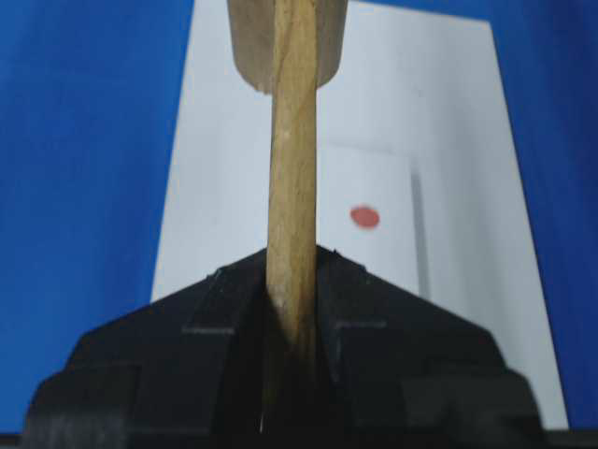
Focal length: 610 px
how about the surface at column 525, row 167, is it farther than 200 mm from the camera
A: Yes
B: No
A
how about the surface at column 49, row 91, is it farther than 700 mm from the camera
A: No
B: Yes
A
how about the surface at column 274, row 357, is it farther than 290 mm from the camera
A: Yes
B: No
B
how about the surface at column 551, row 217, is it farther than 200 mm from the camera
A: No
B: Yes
B
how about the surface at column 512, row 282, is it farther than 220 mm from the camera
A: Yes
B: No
A
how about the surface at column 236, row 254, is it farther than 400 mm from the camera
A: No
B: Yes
A
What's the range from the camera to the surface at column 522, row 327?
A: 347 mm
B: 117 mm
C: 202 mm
A
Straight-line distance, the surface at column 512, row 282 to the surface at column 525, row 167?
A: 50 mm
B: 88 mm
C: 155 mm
B
